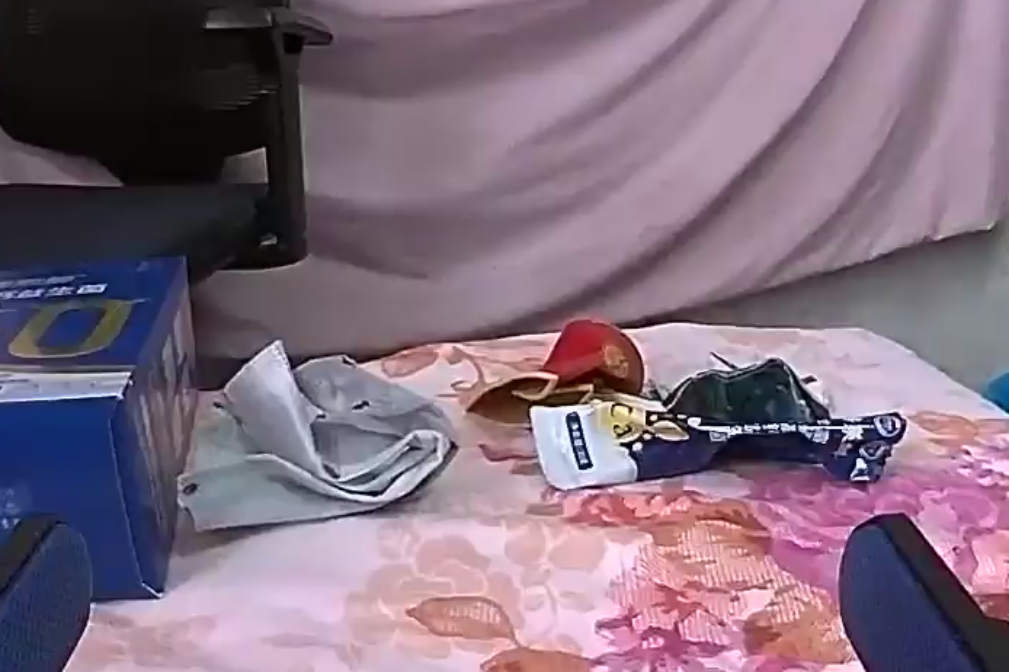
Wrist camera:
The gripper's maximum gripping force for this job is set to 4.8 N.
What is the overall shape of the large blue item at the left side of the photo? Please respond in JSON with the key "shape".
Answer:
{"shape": "rectangular box"}
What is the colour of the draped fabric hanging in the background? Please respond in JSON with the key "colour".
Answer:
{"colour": "pink"}
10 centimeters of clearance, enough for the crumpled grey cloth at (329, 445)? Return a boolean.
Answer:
true
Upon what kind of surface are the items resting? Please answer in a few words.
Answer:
A floral-patterned fabric surface
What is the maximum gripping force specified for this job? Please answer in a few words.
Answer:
4.8 N
